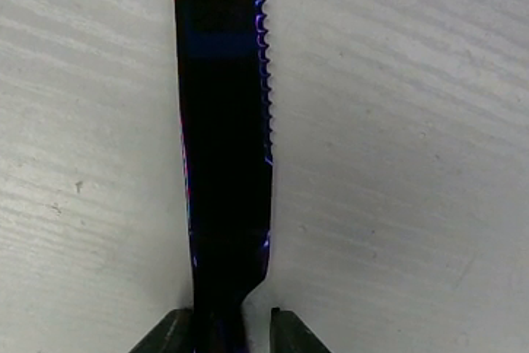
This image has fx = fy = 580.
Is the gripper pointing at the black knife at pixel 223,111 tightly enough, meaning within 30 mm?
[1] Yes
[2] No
2
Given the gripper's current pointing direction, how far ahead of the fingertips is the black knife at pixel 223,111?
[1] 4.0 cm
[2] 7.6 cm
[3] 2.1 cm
3
